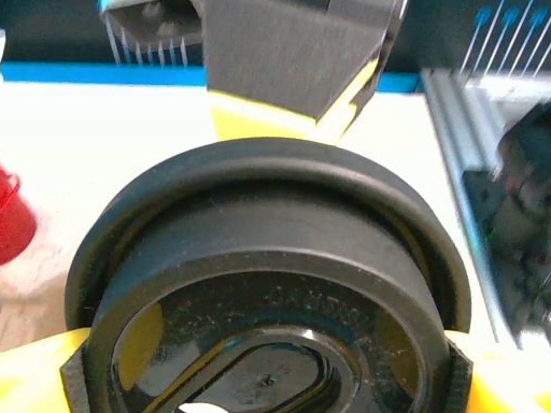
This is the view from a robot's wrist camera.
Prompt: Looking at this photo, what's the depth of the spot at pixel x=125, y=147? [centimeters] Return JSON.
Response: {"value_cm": 53.1}

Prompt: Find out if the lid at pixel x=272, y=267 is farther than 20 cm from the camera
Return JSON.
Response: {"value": false}

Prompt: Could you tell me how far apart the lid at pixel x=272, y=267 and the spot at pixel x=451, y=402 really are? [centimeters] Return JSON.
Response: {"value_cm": 4.6}

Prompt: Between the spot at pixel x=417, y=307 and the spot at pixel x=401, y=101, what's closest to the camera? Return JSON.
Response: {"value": "spot at pixel x=417, y=307"}

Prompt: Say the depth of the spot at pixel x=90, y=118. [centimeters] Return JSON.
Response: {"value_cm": 56.9}

